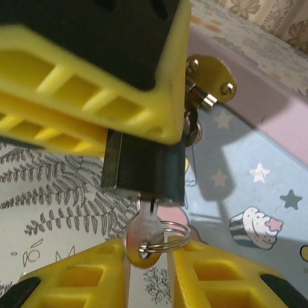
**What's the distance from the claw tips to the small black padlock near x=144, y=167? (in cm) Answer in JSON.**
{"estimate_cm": 3.8}

